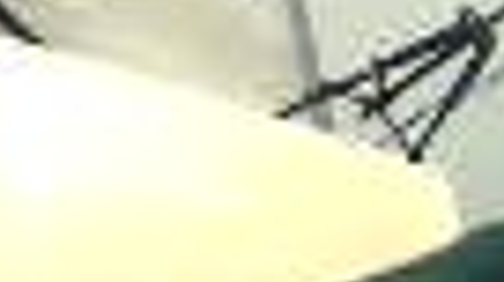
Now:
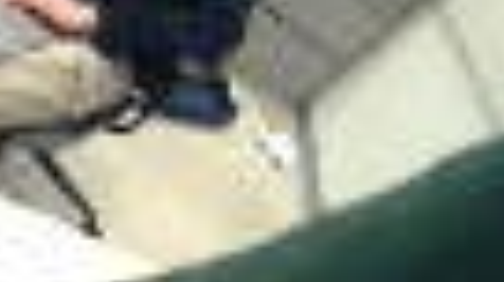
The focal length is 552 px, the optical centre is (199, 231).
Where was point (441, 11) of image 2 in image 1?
out of view
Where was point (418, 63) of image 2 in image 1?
out of view
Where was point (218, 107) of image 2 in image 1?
out of view
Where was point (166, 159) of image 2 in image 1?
out of view
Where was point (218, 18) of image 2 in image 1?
out of view
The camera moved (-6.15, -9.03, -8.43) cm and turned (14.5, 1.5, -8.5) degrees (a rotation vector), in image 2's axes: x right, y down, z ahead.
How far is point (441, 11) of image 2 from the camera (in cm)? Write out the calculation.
Match in image 1: out of view, so can't triangulate
Depth by eye ≈ 204.4 cm
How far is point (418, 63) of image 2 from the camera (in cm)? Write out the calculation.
Match in image 1: out of view, so can't triangulate
Depth by eye ≈ 206.0 cm
